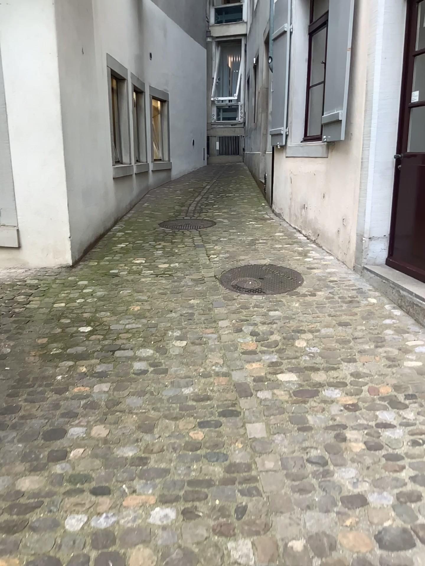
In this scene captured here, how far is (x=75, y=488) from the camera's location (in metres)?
1.89

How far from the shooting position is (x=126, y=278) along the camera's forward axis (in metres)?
4.15

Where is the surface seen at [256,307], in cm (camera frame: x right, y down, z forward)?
(33, 23, 350)

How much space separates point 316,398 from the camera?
7.89 ft

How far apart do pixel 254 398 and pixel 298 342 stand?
660mm

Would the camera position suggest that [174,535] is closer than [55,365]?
Yes

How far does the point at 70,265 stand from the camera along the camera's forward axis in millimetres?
4570

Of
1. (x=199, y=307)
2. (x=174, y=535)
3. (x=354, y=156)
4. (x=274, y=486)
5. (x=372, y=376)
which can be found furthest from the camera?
(x=354, y=156)

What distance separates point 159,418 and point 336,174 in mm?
3063

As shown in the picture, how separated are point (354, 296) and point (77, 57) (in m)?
3.34

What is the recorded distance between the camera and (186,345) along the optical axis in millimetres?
3006

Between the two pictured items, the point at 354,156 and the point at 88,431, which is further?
the point at 354,156

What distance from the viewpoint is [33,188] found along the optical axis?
14.5 feet

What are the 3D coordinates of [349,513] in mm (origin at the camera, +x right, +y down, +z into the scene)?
(510, 873, 1742)

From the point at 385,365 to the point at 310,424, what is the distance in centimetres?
73

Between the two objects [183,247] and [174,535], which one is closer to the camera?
[174,535]

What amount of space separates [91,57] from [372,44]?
9.03 feet

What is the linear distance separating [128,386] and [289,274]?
1997 mm

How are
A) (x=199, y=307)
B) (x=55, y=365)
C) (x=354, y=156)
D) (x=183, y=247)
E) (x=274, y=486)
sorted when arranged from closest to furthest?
(x=274, y=486) → (x=55, y=365) → (x=199, y=307) → (x=354, y=156) → (x=183, y=247)

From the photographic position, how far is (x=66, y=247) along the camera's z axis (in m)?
4.50

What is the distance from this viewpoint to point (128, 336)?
3.13 m

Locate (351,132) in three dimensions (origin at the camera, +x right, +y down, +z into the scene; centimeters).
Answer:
(122, -125, 410)

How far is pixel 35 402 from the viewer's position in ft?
8.03
